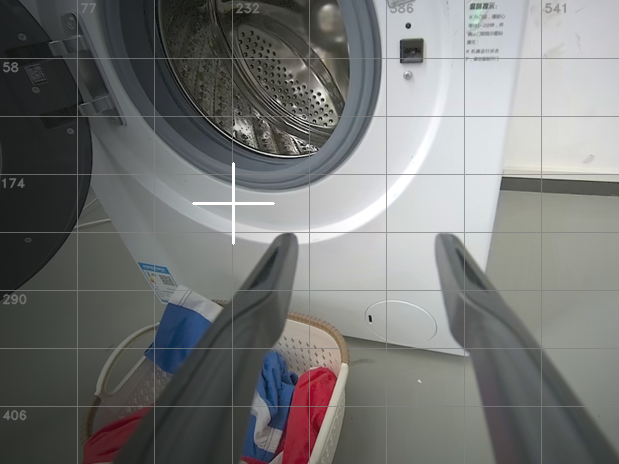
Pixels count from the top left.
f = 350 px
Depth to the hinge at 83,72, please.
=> 0.474 m
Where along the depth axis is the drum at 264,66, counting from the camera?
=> 0.780 m
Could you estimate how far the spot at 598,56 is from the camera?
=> 0.680 m
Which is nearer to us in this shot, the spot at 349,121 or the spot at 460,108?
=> The spot at 460,108
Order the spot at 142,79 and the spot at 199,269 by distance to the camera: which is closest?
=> The spot at 142,79
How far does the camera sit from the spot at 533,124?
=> 0.815 m
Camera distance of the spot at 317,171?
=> 0.446 m
